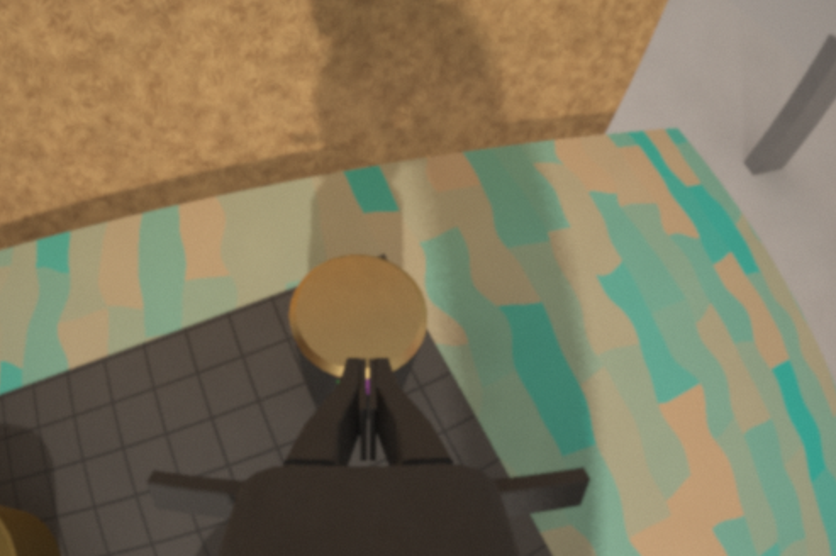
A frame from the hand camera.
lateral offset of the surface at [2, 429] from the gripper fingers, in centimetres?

Left: 31 cm

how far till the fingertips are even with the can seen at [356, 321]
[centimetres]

About 7 cm

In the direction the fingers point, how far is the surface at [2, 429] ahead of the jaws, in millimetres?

About 85 mm

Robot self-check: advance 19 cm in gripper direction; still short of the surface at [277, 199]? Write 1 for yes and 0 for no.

1

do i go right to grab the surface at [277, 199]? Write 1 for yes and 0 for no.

0

